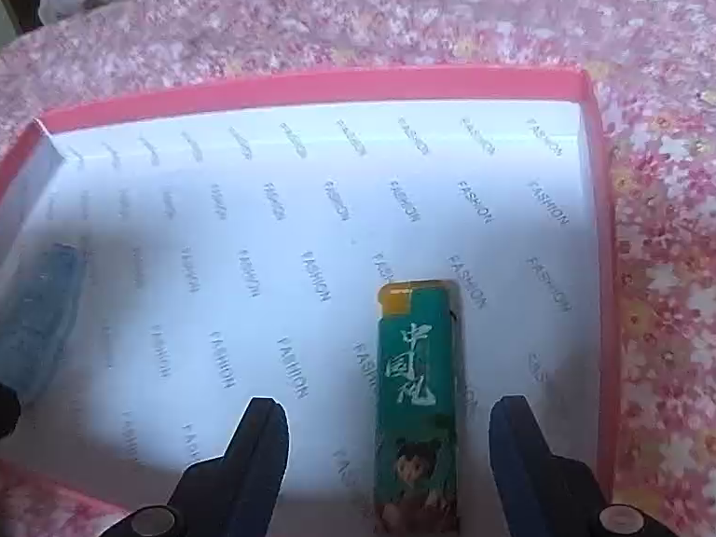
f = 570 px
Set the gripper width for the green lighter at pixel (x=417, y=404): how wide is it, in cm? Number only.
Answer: 2.3
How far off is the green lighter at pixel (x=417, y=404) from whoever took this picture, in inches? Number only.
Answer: 6.2
